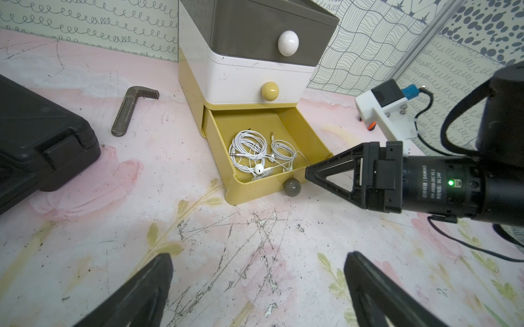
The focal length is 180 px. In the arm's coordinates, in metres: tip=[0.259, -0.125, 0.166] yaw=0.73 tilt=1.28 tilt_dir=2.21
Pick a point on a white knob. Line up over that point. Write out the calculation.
White knob: pixel (288, 40)
Where the gripper would land: (218, 312)
Offset right in the image ~ 0.027 m
Offset up in the image ~ 0.245 m
Image right, in the arm's axes = (cos(yaw), sin(yaw)) = (cos(0.73), sin(0.73)) = (0.745, 0.667)
Image up, in the arm's axes = (-sin(yaw), cos(yaw)) = (-0.667, 0.745)
Move = offset right * image right + offset up * image up = 0.027 * (0.745, 0.667) + 0.245 * (-0.667, 0.745) = (-0.143, 0.201) m
Target = tip + move = (0.259, -0.125) + (-0.143, 0.201) = (0.116, 0.076) m
Distance to move = sqrt((-0.143)**2 + 0.201**2) = 0.247 m
Lined up before moving (within 0.02 m)? 0.247 >= 0.02, so no
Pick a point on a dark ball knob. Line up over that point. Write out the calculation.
Dark ball knob: pixel (292, 184)
Where the gripper would land: (218, 312)
Offset right in the image ~ 0.085 m
Offset up in the image ~ 0.146 m
Image right, in the arm's axes = (cos(yaw), sin(yaw)) = (cos(0.73), sin(0.73)) = (0.745, 0.667)
Image up, in the arm's axes = (-sin(yaw), cos(yaw)) = (-0.667, 0.745)
Move = offset right * image right + offset up * image up = 0.085 * (0.745, 0.667) + 0.146 * (-0.667, 0.745) = (-0.034, 0.165) m
Target = tip + move = (0.259, -0.125) + (-0.034, 0.165) = (0.225, 0.040) m
Distance to move = sqrt((-0.034)**2 + 0.165**2) = 0.168 m
Lined up before moving (within 0.02 m)? 0.168 >= 0.02, so no
